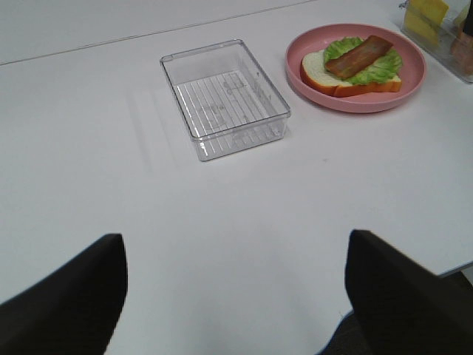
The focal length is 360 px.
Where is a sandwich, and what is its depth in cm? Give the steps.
Location: (355, 66)
Edge pixels: (300, 71), (401, 61)
Size in pixels = √((401 - 300)² + (71 - 61)²) = 101 px
True size ≈ 15.0 cm
Depth = focal length · true size / size in pixels = 360 · 15.0 / 101 = 53.5 cm
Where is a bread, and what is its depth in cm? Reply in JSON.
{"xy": [314, 74], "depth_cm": 55.4}
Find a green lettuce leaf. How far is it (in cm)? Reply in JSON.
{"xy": [385, 68], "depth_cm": 54.9}
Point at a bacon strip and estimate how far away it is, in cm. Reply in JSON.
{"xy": [375, 47], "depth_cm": 57.4}
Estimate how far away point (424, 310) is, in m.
0.077
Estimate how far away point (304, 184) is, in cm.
44.7
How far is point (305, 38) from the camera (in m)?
0.619
